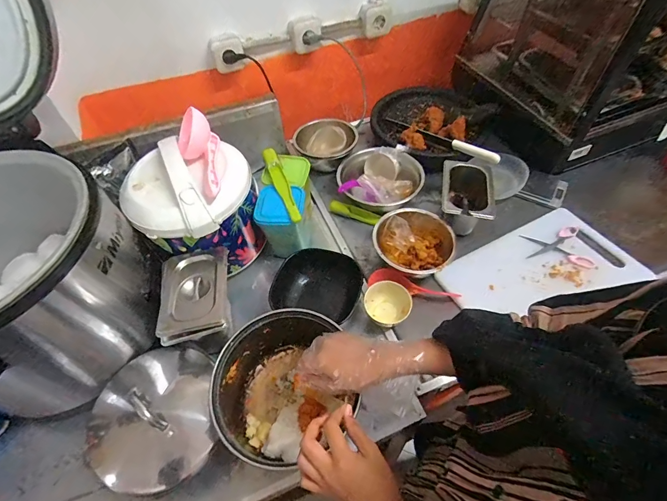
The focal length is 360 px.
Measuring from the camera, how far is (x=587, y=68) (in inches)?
38.14

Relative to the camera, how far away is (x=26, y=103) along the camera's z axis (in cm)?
60.0

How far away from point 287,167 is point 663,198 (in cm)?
104.4

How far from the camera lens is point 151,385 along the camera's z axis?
0.689m

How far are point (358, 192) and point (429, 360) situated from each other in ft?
1.754

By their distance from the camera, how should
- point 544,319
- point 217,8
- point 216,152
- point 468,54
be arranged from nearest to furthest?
point 544,319, point 216,152, point 217,8, point 468,54

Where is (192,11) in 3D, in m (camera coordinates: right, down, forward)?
(-0.391, -0.659, 0.991)

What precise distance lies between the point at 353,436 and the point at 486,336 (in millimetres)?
209

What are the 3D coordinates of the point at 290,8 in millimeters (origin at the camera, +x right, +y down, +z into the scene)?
(-116, -654, 968)

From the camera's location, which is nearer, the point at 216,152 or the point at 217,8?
the point at 216,152

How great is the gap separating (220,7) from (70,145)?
530 millimetres

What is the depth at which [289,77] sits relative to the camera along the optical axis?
1.156 metres

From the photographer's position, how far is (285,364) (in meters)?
0.703

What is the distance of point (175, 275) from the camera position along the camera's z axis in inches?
26.30

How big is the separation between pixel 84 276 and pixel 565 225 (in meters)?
1.011

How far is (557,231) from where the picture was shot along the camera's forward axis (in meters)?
0.855

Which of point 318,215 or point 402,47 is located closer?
point 318,215

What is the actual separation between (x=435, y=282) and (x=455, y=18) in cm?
94.2

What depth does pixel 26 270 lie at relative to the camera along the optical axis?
698 millimetres

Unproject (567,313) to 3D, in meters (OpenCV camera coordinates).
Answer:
(0.265, 0.071, 0.405)

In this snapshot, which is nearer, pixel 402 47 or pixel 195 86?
pixel 195 86

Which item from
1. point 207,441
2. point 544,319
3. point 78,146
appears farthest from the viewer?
point 78,146

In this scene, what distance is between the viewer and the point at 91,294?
58.8 cm
